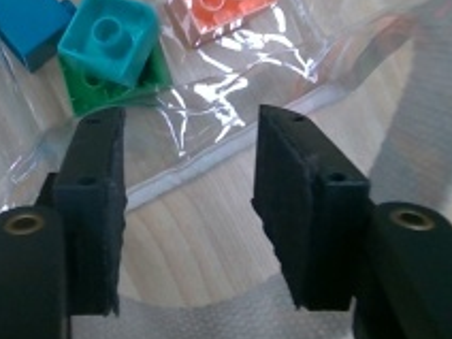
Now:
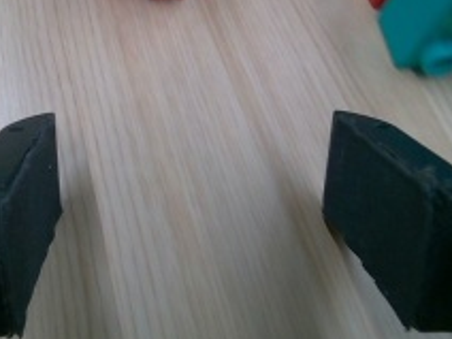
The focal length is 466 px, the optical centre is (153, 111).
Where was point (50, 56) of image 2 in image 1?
out of view
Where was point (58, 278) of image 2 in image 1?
out of view
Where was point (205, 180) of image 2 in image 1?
out of view
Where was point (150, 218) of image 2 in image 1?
out of view
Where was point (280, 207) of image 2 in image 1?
out of view
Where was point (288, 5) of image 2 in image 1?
out of view
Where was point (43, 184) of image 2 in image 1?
on the gripper
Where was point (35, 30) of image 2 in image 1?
out of view
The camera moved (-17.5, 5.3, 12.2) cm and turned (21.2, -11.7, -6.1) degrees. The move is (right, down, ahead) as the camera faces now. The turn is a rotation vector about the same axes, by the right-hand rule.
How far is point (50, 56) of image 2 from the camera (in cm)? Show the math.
In image 1: out of view, so can't triangulate
Depth: about 12.8 cm
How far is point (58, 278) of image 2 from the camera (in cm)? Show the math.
In image 1: out of view, so can't triangulate
Depth: about 9.9 cm
